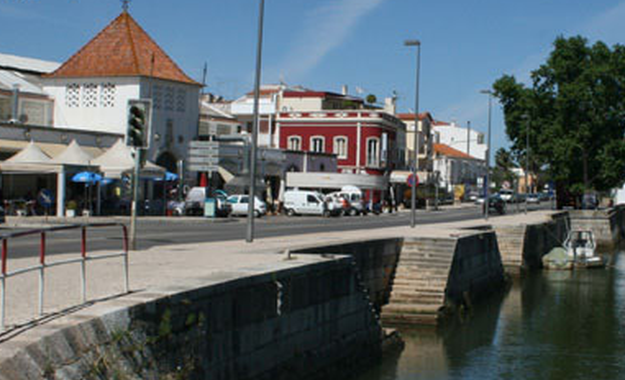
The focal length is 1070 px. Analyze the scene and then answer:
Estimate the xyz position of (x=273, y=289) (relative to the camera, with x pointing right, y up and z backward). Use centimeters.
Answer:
(-57, -148, -1597)

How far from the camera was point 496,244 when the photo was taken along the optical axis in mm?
36362

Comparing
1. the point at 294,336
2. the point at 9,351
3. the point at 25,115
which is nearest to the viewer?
the point at 9,351

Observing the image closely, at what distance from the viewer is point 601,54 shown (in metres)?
76.9

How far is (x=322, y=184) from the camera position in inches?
2806

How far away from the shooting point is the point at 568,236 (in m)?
54.4

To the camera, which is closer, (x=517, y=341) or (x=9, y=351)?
(x=9, y=351)

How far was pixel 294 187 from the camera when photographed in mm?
70883

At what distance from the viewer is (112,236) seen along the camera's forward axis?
3123cm

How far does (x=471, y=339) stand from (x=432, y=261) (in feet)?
12.3

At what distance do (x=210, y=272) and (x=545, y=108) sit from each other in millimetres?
64351

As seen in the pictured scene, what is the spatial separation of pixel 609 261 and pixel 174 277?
4001 centimetres

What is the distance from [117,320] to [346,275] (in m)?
9.24

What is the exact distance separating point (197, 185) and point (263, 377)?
47400mm

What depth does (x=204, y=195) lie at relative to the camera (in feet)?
178

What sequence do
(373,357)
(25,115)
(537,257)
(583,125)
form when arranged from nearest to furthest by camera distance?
(373,357), (537,257), (25,115), (583,125)

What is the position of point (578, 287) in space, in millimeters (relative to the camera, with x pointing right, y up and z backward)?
(9631, -3535, -38136)

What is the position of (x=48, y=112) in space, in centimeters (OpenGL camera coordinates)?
(-1410, 414, -5964)

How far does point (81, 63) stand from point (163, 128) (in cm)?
604

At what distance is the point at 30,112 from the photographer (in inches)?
2298

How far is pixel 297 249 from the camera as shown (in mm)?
21780

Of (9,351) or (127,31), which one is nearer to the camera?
(9,351)

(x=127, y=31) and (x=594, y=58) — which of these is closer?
(x=127, y=31)
